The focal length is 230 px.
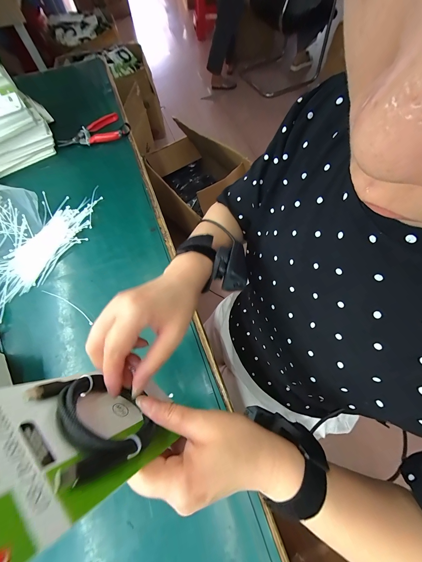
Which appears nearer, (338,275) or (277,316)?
(338,275)

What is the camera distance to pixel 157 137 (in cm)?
196.7

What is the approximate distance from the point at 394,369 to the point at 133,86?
172.8 centimetres

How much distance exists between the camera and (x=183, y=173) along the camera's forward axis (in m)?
1.408

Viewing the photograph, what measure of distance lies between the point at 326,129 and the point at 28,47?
1.905m

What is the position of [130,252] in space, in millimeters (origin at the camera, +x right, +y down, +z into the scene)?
(-151, -53, 424)

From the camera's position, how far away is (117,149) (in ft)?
1.879

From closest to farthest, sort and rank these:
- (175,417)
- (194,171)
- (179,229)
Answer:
1. (175,417)
2. (179,229)
3. (194,171)

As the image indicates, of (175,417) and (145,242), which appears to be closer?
(175,417)

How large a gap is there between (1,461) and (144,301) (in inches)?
4.74

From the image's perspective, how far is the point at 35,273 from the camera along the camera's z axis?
1.346 ft

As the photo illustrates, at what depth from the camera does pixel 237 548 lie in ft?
0.827

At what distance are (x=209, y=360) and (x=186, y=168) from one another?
52.89 inches

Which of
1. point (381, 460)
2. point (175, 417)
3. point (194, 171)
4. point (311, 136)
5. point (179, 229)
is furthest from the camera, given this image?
point (194, 171)

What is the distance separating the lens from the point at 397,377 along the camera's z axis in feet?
0.595

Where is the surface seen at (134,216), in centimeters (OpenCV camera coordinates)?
(-15.8, -13.3, 46.9)

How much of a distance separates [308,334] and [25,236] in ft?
1.746

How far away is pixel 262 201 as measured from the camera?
11.87 inches

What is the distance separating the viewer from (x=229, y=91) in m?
2.191

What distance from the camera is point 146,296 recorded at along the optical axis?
19.9 centimetres

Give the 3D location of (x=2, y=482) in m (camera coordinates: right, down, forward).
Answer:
(-0.104, 0.101, 0.113)

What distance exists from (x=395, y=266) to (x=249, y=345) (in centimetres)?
28.9

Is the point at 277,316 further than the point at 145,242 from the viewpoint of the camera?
No
